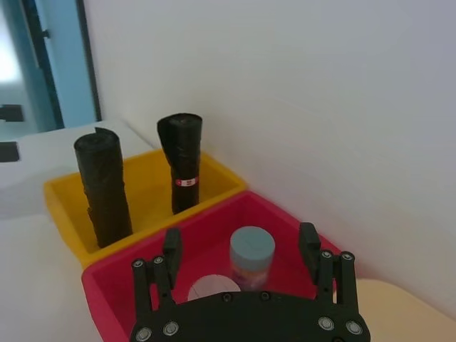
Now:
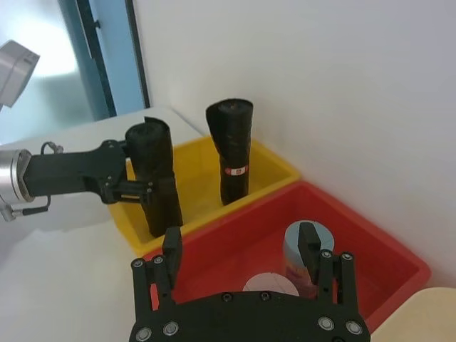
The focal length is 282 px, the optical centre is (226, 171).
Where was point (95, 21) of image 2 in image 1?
[44, 30]
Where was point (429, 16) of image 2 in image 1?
[342, 51]
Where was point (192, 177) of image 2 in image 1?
[143, 188]
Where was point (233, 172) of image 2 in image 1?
[183, 183]
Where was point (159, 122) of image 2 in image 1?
[110, 133]
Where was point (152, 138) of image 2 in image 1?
[102, 148]
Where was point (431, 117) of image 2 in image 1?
[349, 133]
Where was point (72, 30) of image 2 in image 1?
[15, 37]
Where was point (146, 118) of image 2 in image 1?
[96, 129]
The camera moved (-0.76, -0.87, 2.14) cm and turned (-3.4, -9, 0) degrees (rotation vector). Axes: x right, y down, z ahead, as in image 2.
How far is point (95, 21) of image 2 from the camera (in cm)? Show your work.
Match in image 1: (44, 30)
Lens distortion: small
With the camera's turn undone = (44, 30) rotated by (3.4, 9, 0) degrees = (97, 21)
Shift in x = 97 - 95 = 2 px, too small to triangulate
Depth ~ 143.5 cm
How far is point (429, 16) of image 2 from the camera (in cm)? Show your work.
Match in image 1: (342, 51)
Lens distortion: small
With the camera's turn undone = (342, 51) rotated by (3.4, 9, 0) degrees = (402, 19)
Shift in x = 402 - 429 = -27 px
Pixels from centre = 402 - 226 = 176 px
Depth = (focal length * move right - pixels from centre * move ahead) / shift = (282 * (-0.76) - 176 * 2.14) / (-27) = (-214.32 - 376.64) / (-27) = -590.96 / (-27) = 21.9 cm
